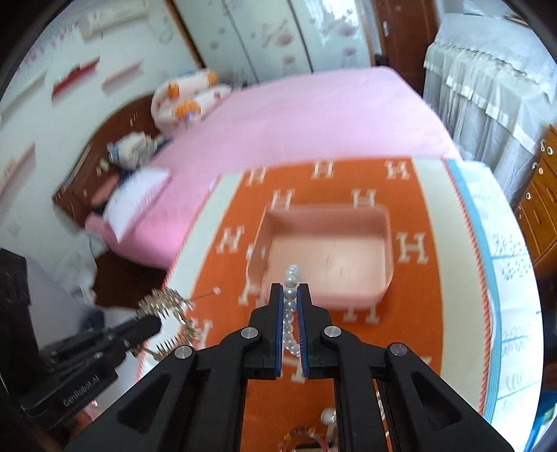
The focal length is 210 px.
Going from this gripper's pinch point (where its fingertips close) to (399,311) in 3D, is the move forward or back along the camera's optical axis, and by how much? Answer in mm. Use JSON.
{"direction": "forward", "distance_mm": 136}

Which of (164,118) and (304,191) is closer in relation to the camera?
(304,191)

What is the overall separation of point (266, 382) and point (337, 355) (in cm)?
25.6

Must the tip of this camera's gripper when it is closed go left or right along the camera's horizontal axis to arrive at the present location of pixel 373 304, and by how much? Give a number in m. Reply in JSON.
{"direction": "right", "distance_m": 0.120}

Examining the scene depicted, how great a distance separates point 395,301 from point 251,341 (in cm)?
27.2

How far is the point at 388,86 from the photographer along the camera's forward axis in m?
0.964

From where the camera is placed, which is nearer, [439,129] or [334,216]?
[334,216]

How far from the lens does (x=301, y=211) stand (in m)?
0.371

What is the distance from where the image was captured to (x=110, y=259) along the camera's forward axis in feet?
3.732

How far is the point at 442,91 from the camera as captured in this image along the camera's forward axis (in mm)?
1286

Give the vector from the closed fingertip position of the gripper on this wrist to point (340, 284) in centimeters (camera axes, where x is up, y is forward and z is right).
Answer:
(-3.4, 18.4, 7.9)

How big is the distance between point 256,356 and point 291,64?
336.8cm

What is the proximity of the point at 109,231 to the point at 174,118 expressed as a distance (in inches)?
46.21

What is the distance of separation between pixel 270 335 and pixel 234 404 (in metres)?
0.036

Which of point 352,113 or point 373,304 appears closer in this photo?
point 373,304

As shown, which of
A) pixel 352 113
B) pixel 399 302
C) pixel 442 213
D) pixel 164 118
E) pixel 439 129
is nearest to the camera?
pixel 399 302

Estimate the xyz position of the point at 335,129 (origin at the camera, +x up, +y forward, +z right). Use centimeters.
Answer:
(41.6, 73.0, 18.1)

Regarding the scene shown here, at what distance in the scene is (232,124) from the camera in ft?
3.343

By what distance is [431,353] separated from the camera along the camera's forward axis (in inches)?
8.32

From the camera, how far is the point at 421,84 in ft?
6.527

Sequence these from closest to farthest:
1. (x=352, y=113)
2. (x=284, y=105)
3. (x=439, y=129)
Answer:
(x=439, y=129) → (x=352, y=113) → (x=284, y=105)

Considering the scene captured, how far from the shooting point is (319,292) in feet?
1.030

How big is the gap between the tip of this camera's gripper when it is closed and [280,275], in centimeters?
22.7

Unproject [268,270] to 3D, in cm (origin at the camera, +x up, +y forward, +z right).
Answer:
(-5.6, 36.6, -3.2)

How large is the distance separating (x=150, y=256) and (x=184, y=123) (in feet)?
4.416

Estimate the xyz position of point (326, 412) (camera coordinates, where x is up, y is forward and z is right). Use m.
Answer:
(-0.228, 0.206, 0.050)

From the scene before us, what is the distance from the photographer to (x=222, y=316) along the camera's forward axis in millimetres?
342
